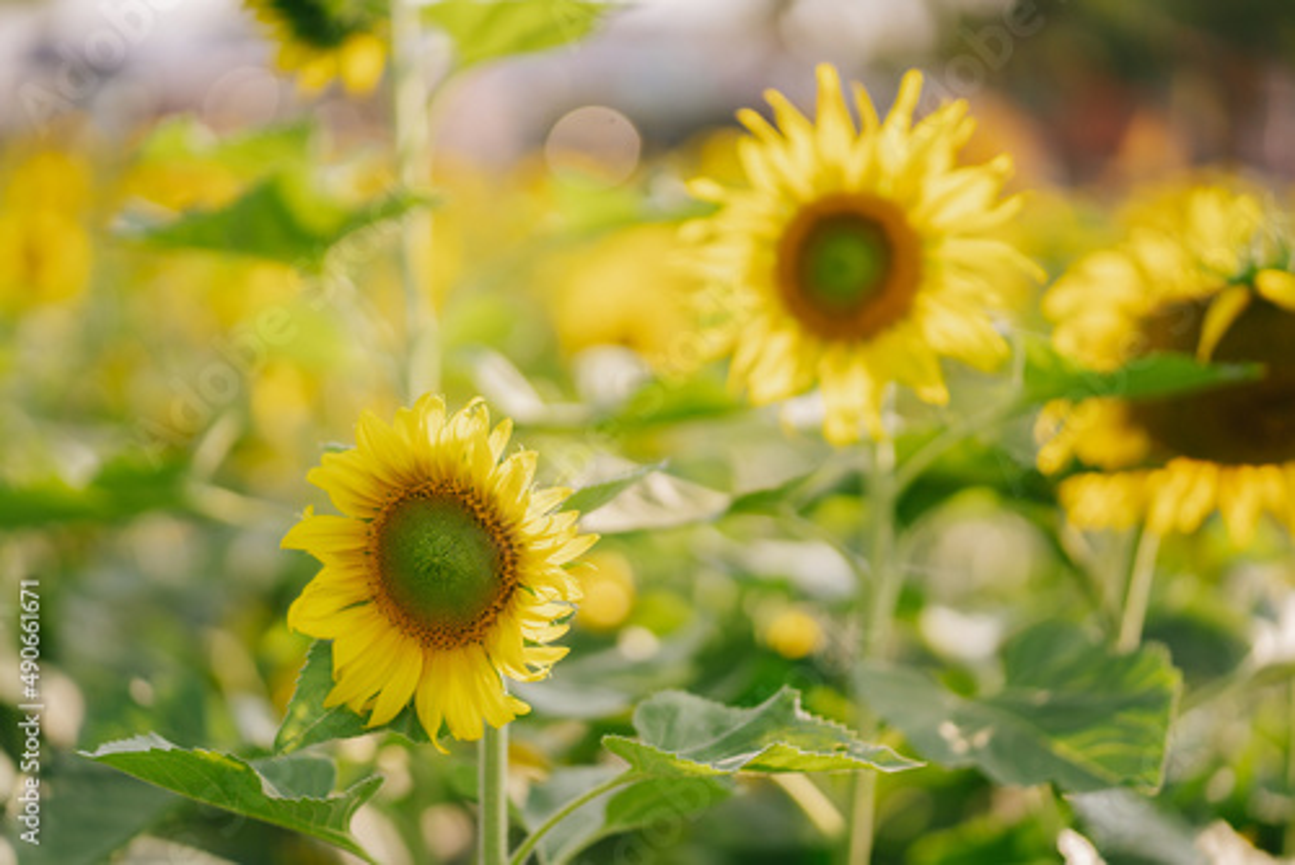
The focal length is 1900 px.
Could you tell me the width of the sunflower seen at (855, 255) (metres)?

About 0.158 m across.

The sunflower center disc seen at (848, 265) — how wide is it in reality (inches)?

About 2.7 in, judging by the image.

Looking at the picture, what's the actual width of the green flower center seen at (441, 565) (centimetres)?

Best guess: 5.7 cm.

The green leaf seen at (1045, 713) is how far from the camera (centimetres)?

Its depth is about 82.4 cm.

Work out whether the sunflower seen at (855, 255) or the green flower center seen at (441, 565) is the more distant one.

The sunflower, it's more distant.

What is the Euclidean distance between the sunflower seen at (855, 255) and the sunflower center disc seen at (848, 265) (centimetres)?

Around 0.8 cm.

